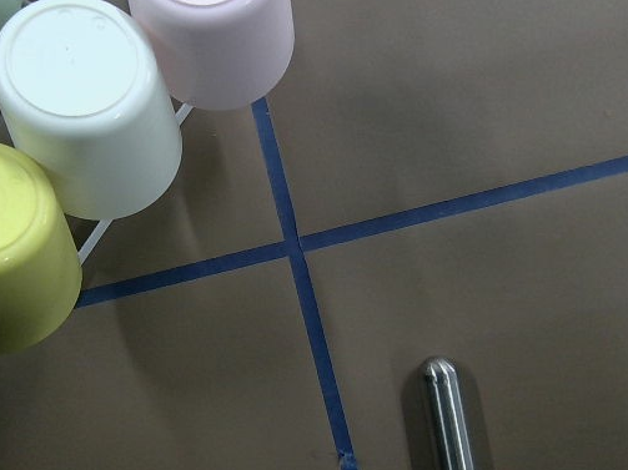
(1) Of point (234,75) and point (512,55), is the latter farther from the camera? Answer yes or no.
Solution: Yes
(2) What is the range offset of point (348,139) behind point (46,244), in mm? Roughly is fine. Tell me briefly.
Solution: Around 142 mm, I think.
(3) How far off is point (24,220) from whoever took this picture, in mm? Roughly is fine. Tell me briefly.
Solution: 209 mm from the camera.
(4) Distance, point (234,75) to point (534,161), in mm? Roughly is fine. Tell me briefly.
Solution: About 203 mm apart.
(5) Where along the depth axis is point (412,212), counting from the camera, in mm? Roughly is fine. Tell me briefly.
Solution: About 356 mm.
(6) distance camera point (534,161)
(Unit: mm) Roughly is fine. Tell me briefly.
Solution: Point (534,161) sits about 358 mm away.
(7) Between point (348,139) and point (412,212), how far is it, in mm? Roughly is fine. Tell me briefly.
Solution: Roughly 59 mm in a straight line.
